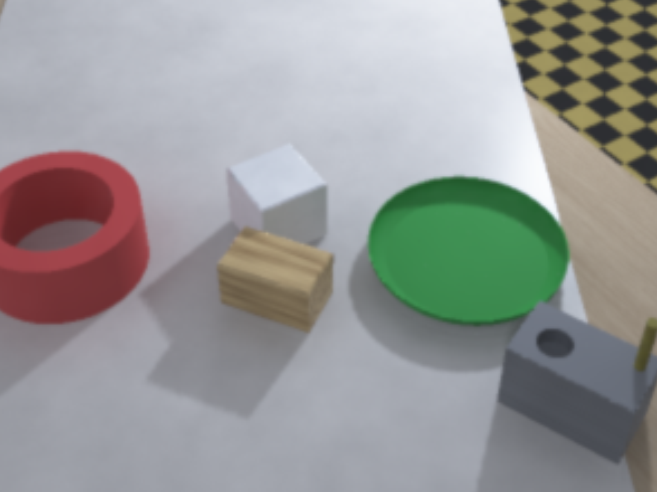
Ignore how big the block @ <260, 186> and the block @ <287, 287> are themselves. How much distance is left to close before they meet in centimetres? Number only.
0.6
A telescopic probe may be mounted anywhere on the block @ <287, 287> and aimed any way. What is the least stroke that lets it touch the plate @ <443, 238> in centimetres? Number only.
2.7
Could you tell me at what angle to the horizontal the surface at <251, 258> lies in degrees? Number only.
0
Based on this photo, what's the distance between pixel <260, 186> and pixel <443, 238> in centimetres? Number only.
12.9
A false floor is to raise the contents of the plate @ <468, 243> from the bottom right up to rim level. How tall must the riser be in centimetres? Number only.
1.2
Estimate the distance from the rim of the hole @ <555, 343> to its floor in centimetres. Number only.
1.2
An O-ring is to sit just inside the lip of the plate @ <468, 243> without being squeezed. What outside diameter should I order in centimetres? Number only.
13.0
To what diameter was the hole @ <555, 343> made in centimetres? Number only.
2.1
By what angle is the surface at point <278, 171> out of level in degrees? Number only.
0
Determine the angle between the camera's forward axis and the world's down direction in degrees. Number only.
44
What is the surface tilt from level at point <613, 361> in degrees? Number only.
0
